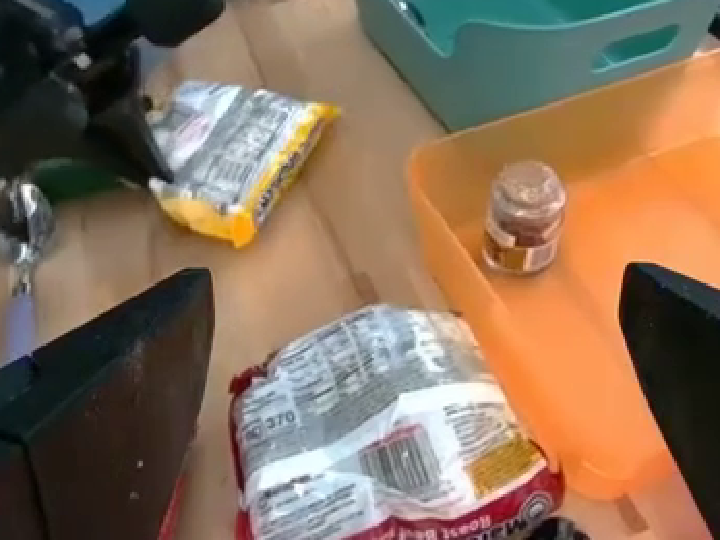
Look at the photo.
Considering true physical size, which is larger: the small jar located at (528, 195) or the yellow crinkled food packet located at (238, 133)? Format: JSON
=> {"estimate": "yellow crinkled food packet"}
In terms of the image's left and right, which way does the small jar located at (528, 195) go to reach the yellow crinkled food packet located at (238, 133)? Format: JSON
=> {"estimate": "left"}
